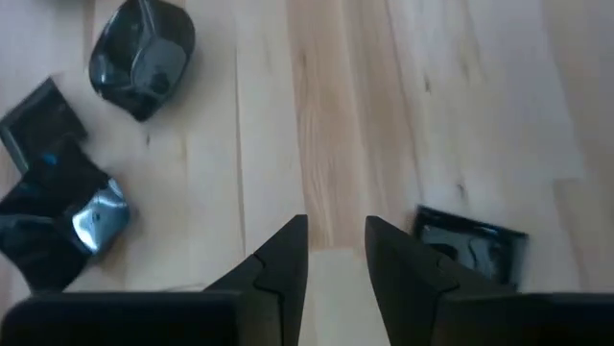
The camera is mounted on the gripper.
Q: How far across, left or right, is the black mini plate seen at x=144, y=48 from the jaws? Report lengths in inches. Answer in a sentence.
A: The lateral move that lines the hand up with the black mini plate seen at x=144, y=48 is 5.7 inches to the left.
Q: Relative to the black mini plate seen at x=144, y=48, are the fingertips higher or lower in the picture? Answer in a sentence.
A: In the picture, the fingertips appear lower than the black mini plate seen at x=144, y=48.
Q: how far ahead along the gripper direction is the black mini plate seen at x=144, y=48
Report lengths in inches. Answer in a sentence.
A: In the gripper's forward direction, the gap from the tips to the black mini plate seen at x=144, y=48 measures 7.0 inches.
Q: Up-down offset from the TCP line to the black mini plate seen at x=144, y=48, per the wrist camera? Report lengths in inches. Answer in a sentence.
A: In the gripper's frame, the black mini plate seen at x=144, y=48 sits relative to its pointing line, up or down, at 2.6 inches up.
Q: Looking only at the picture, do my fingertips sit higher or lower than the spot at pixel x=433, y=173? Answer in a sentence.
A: The fingertips are lower in the picture.
